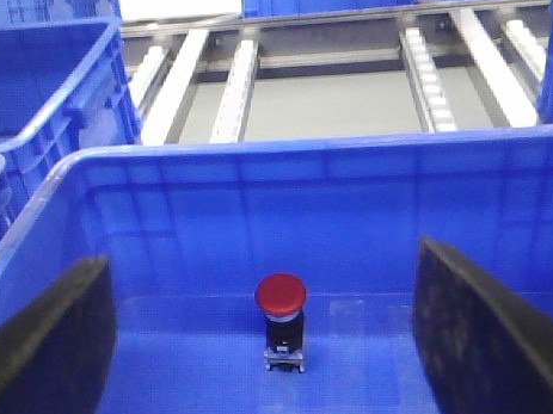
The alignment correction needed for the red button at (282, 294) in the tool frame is two centimetres right and nineteen centimetres down.
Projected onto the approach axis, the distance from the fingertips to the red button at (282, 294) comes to twenty-six centimetres.
